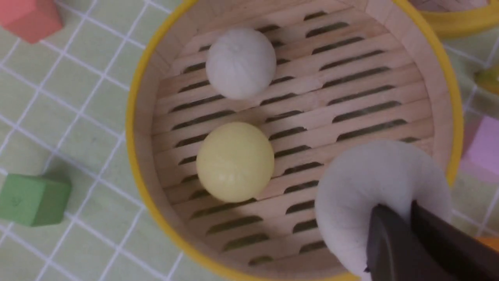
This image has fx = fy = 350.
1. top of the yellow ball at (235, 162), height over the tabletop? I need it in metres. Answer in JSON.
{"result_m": 0.065}
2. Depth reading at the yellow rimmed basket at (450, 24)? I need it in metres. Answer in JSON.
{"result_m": 0.287}
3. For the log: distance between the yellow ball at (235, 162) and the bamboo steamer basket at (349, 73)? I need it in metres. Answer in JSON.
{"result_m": 0.117}
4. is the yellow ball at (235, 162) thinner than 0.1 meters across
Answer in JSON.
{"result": true}
